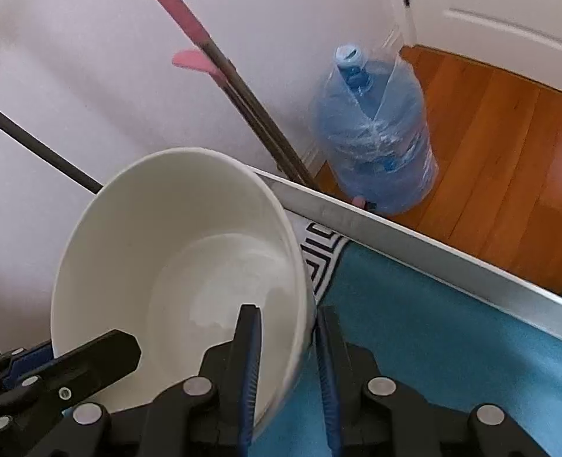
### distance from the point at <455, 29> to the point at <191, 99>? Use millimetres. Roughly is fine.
977

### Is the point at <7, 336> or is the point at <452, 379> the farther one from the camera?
point at <7, 336>

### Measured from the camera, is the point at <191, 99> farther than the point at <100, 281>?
yes

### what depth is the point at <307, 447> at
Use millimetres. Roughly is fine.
161

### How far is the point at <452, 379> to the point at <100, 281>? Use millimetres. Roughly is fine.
176

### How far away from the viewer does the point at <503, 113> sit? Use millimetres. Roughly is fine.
960

